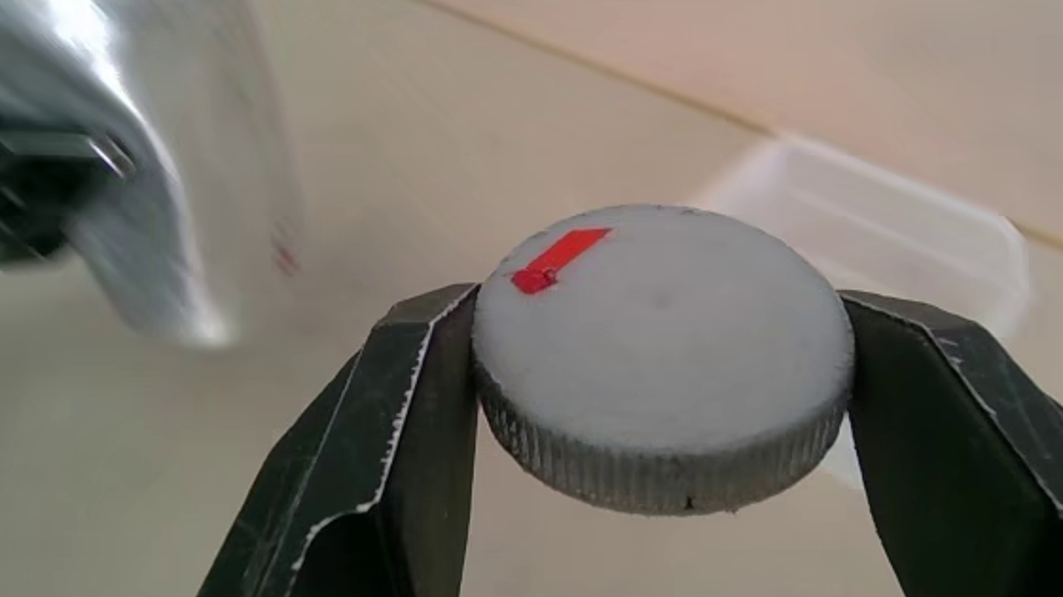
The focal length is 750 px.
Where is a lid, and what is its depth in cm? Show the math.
Pixel: (662, 349)
Opposite edges: (476, 360), (853, 360)
Size in the image = 853 − 476 = 377 px
True size ≈ 4.5 cm
Distance from the camera = focal length × true size ÷ size in the image = 750 × 4.5 ÷ 377 = 9.0 cm
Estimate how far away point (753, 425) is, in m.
0.080
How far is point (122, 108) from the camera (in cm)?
14.0
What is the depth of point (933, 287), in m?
0.266
